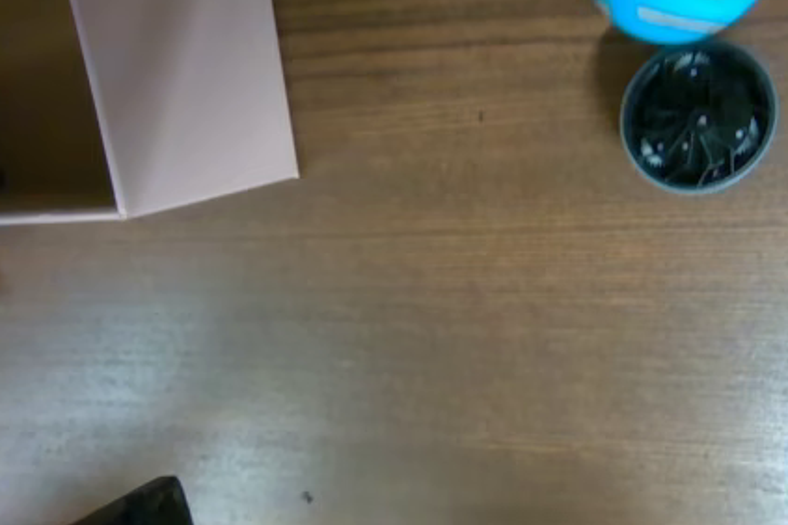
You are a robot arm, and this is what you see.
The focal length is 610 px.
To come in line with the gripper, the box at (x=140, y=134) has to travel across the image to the right.
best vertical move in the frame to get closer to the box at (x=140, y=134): up
